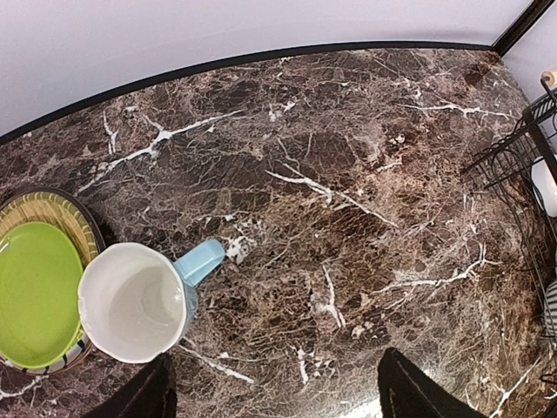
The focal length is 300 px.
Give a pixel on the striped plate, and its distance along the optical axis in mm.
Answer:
(63, 211), 259 mm

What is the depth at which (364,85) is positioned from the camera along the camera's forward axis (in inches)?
15.65

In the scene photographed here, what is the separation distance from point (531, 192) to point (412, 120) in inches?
10.83

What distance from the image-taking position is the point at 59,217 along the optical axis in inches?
10.18

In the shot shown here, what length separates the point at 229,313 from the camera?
0.952ft

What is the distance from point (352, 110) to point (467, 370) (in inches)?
15.18

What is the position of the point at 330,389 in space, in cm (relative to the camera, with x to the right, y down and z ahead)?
(6.3, 19.2, 27.6)

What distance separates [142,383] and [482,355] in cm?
42.5

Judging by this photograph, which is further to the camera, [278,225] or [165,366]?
[278,225]

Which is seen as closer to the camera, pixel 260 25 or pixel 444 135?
pixel 260 25

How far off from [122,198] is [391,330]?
1.115 ft

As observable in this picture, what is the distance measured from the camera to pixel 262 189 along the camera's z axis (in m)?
0.332

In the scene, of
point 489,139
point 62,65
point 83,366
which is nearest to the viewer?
point 83,366

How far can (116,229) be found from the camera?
30.0cm

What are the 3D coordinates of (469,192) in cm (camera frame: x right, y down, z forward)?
(28.8, -2.5, 36.8)

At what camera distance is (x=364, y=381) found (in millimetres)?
282

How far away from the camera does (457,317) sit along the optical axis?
31.4 cm

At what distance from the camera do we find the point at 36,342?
214 mm

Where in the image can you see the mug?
[134, 300]
